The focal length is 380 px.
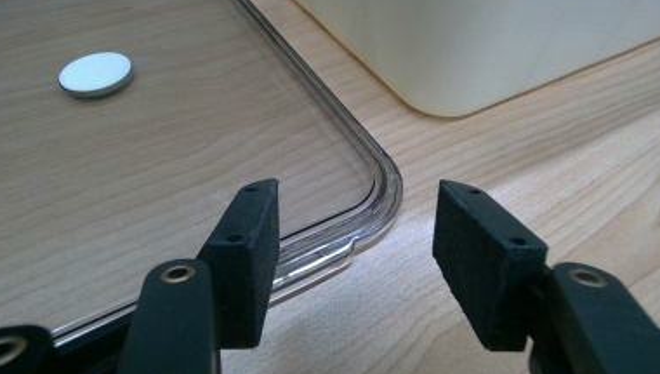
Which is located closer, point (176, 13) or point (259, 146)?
point (259, 146)

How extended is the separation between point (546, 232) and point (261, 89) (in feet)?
0.48

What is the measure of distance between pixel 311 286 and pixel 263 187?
0.05 metres

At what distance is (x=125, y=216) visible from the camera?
0.471 ft

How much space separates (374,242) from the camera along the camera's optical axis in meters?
0.14

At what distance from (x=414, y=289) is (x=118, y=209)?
11.6 centimetres

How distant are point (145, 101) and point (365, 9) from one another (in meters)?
0.12

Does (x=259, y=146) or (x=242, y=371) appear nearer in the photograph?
(x=242, y=371)

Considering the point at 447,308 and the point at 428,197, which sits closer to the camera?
the point at 447,308

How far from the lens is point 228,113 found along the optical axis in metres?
0.18

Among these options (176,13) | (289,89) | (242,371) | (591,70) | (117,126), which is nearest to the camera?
(242,371)

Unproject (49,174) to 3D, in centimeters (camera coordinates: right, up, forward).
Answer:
(-11.8, 0.5, 15.5)

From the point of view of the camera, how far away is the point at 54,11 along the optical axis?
9.52 inches

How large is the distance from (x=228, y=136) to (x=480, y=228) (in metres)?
0.13

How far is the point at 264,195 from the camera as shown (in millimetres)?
90

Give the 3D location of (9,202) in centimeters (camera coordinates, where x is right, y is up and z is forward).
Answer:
(-12.7, -0.6, 14.5)

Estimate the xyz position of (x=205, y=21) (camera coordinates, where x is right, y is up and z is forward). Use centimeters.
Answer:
(-7.9, 10.5, 23.9)

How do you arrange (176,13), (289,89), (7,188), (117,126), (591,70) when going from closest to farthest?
(7,188) → (117,126) → (289,89) → (591,70) → (176,13)

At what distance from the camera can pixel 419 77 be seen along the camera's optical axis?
175mm

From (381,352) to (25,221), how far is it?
0.458 feet

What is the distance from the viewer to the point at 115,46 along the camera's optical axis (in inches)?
8.59

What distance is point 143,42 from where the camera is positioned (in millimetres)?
221

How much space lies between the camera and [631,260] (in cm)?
14.2
